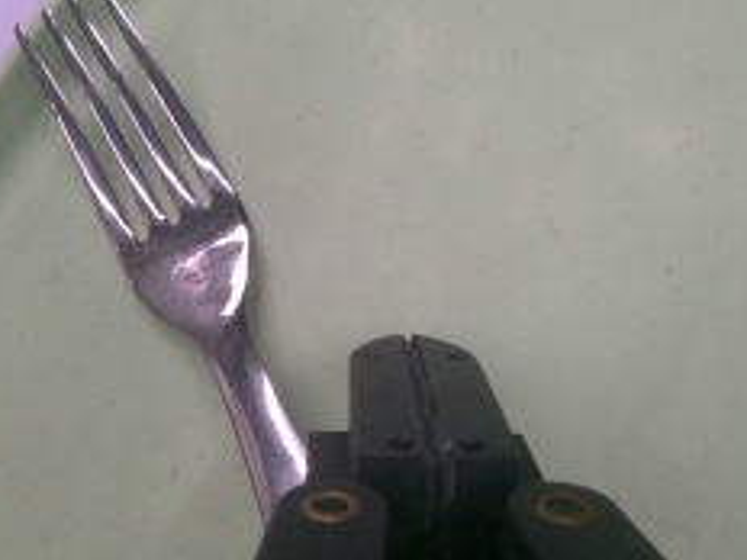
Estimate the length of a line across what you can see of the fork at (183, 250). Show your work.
Physical span ≈ 2.4 cm
Edge pixels: (128, 278), (246, 219)
Span in the image = sqrt((246 - 128)^2 + (278 - 219)^2) = 132 px
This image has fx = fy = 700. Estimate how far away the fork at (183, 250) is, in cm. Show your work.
Depth = focal length * physical span / span in the image = 700 * 2.4 / 132 = 12.7 cm
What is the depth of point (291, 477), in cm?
9.5
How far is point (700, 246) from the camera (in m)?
0.12
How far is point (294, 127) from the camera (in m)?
0.13
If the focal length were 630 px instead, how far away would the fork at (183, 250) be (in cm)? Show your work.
Depth = focal length * physical span / span in the image = 630 * 2.4 / 132 = 11.5 cm
